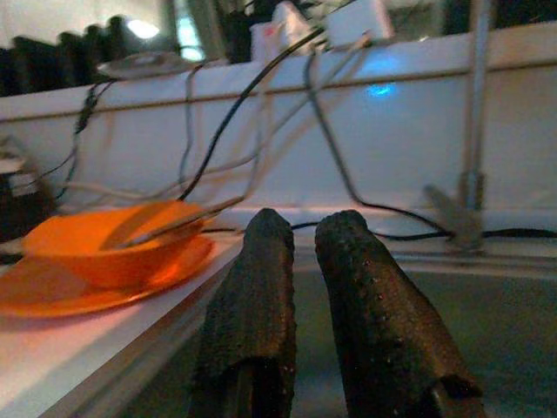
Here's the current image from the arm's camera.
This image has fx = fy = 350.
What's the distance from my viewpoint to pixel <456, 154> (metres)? around 0.404 metres
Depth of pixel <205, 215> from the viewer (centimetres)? around 38.4 centimetres
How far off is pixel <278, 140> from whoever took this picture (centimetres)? around 47.3 centimetres
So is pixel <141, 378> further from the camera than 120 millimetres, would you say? yes
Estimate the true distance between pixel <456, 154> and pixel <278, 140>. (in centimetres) around 22.1 centimetres
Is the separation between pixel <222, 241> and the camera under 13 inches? no
